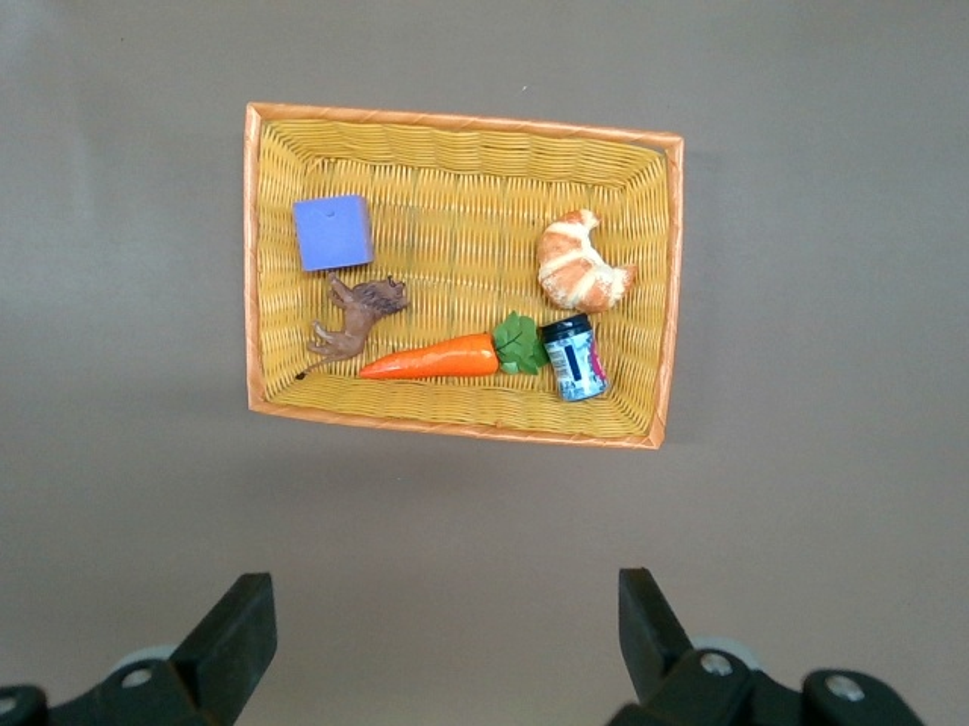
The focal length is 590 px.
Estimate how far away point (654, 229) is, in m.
0.55
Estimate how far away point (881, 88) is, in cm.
55.9
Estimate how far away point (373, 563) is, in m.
0.62
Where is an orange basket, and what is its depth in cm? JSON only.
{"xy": [666, 303], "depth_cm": 53.5}
